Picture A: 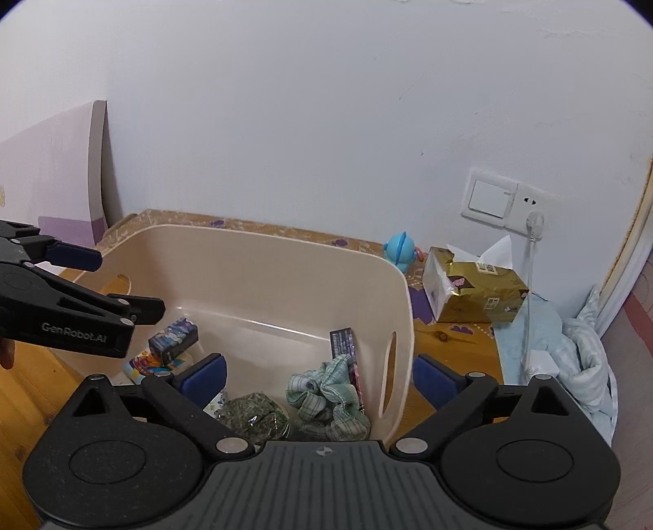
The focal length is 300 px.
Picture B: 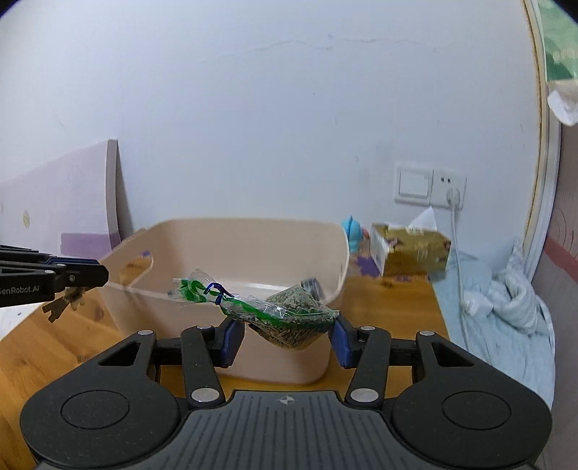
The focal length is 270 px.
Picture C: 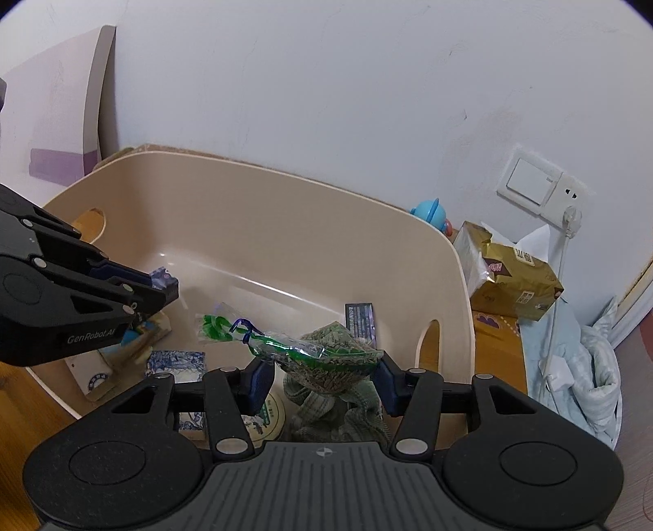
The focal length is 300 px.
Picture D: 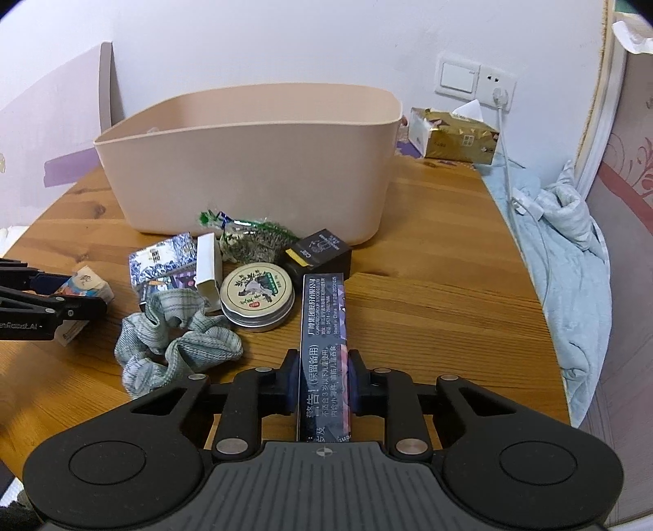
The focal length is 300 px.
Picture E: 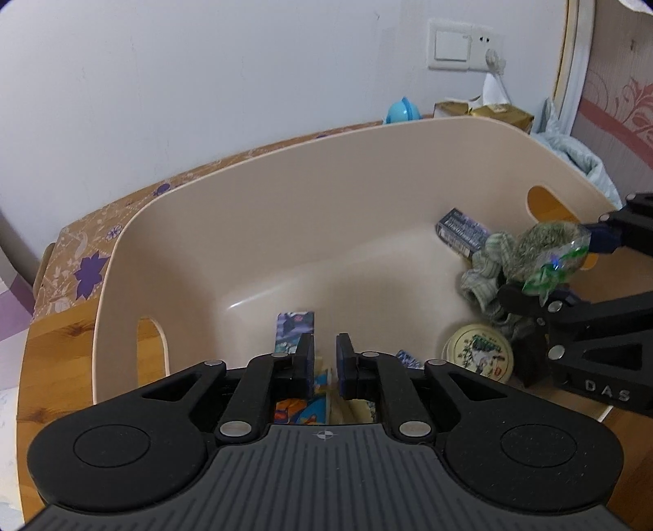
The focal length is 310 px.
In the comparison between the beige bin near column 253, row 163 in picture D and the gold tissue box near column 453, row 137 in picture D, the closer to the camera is the beige bin.
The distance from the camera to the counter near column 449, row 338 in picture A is 14.6 inches.
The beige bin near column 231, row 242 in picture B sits 16.2 inches from the camera.
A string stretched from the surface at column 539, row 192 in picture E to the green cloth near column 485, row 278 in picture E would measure 3.4 inches.
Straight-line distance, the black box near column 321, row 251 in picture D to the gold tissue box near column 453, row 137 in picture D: 13.6 inches.
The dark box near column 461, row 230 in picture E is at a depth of 9.8 inches.
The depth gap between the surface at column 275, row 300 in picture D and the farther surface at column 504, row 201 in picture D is 9.8 inches.
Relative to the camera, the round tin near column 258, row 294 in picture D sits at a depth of 8.2 inches.
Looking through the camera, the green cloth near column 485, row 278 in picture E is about 8.2 inches away.
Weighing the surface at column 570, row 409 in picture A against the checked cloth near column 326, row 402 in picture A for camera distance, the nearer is the surface at column 570, row 409 in picture A.
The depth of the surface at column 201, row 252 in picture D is 8.9 inches.
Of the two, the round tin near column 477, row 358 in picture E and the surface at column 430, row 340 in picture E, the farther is the surface at column 430, row 340 in picture E.
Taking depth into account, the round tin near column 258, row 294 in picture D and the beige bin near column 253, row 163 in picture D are 3.8 inches apart.
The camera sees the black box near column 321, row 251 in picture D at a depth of 8.8 inches.
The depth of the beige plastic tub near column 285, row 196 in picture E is 7.9 inches.
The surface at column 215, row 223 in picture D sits 8.3 inches from the camera.
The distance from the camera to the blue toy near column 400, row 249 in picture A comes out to 17.1 inches.
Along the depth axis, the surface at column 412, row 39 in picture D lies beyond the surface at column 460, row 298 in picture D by 7.6 inches.
